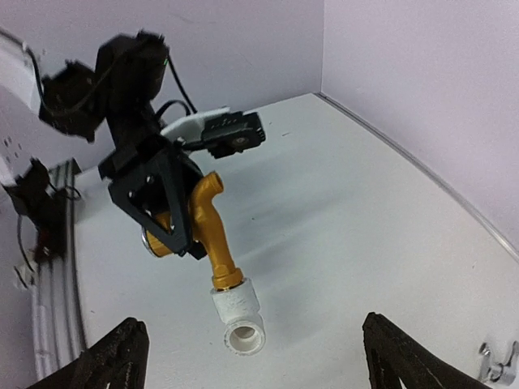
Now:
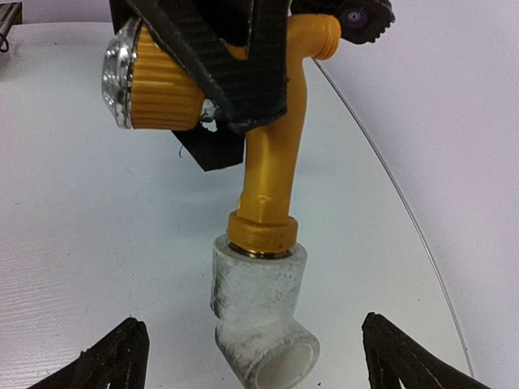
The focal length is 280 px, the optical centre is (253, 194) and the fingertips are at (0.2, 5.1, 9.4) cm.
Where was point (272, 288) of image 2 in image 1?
[226, 302]
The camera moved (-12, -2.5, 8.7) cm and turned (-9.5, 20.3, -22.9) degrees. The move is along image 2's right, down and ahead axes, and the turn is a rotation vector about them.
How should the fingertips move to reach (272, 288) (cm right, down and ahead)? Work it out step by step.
Same point in image 1: (226, 302)
Lens distortion: small
Corrected for the turn = (226, 302) rotated by (9.5, -20.3, 22.9) degrees = (88, 221)
Parallax in x = 88 - 272 = -184 px
Pixels from centre = 88 - 253 = -165 px
Depth = (focal length * move right - pixels from centre * move ahead) / parallax = (280 * (-12) - (-165) * 8.7) / (-184) = (-3360 - (-1435.5)) / (-184) = -1924.5 / (-184) = 10.5 cm
Right of the camera = (x - centre x) * depth / focal length = (272 - 253) * 10.5 / 280 = 0.7 cm
Down from the camera = (y - centre y) * depth / focal length = (288 - 194) * 10.5 / 280 = 3.5 cm
From the fingertips = (right, down, depth) - fingertips = (0.7, 3.5, 10.5) - (0.2, 5.1, 9.4) = (0.5, -1.6, 1.1) cm
Would closing now pinch that exact spot? no
